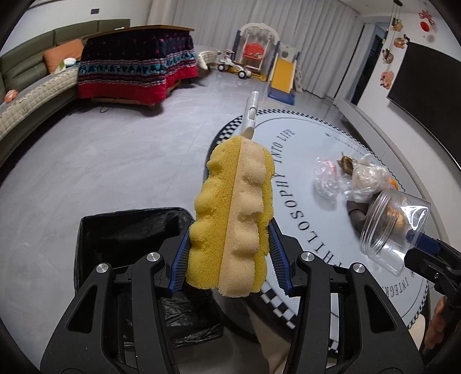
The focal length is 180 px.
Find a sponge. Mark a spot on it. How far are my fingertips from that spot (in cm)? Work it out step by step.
Where the fingertips would meet: at (231, 230), depth ~ 13.1 cm
Sponge: at (229, 235), depth ~ 9.4 cm
Ahead = object depth - fingertip depth = 9.4 - 13.1 = -3.7 cm
Right of the fingertips ~ -0.1 cm
Down from the fingertips ~ -0.6 cm
Total distance = sqrt(ahead**2 + right**2 + down**2) = sqrt((-3.7)**2 + (-0.1)**2 + (-0.6)**2) = 3.7 cm
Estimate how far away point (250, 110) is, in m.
0.15
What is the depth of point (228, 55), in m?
2.43
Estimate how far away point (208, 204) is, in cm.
10.0
